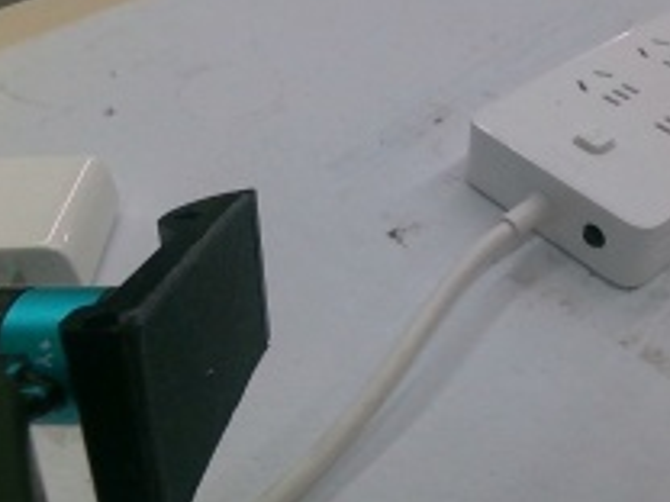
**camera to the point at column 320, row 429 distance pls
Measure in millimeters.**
208 millimeters or so.

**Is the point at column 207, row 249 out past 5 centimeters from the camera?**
Yes.

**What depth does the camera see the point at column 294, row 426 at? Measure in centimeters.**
Roughly 20.9 centimeters.

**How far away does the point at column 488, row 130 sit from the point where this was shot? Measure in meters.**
It's roughly 0.254 meters from the lens.

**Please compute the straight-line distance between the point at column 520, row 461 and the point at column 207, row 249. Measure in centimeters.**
Estimated: 13.8 centimeters.

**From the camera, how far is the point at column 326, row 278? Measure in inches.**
The camera is 9.8 inches from the point at column 326, row 278.

